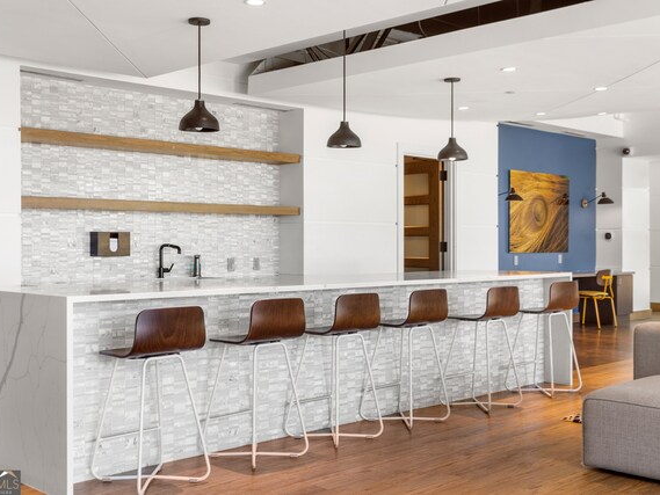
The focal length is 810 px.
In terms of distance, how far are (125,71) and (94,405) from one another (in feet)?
9.32

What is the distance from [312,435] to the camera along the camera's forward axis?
16.9 ft

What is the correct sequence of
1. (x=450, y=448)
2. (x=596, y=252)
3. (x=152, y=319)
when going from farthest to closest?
(x=596, y=252)
(x=450, y=448)
(x=152, y=319)

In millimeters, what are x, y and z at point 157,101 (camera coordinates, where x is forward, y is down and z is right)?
(6908, -1244, -1471)

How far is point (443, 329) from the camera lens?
6.22m

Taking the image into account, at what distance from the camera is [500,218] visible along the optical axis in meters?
10.1

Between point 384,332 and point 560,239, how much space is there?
20.3ft

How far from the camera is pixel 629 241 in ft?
41.1

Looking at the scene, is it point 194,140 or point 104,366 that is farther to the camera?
point 194,140

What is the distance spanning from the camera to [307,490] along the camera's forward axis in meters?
3.99

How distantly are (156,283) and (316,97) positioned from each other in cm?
278

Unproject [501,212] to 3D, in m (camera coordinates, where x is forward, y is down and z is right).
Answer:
(10.14, -0.43, 2.13)

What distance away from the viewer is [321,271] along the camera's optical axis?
7750 mm

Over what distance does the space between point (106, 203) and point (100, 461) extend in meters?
2.58

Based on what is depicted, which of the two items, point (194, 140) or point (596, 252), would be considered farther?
point (596, 252)

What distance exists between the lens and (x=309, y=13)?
15.0 ft

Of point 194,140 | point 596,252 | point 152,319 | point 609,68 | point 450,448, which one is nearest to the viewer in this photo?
point 152,319

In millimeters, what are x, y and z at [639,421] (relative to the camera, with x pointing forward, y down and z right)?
(4129, 877, 1561)

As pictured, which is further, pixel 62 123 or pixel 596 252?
pixel 596 252

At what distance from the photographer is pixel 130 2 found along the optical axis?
4.32m

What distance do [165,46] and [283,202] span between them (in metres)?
2.75

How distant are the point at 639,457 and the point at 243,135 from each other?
15.2ft

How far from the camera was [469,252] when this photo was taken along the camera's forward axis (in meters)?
9.06
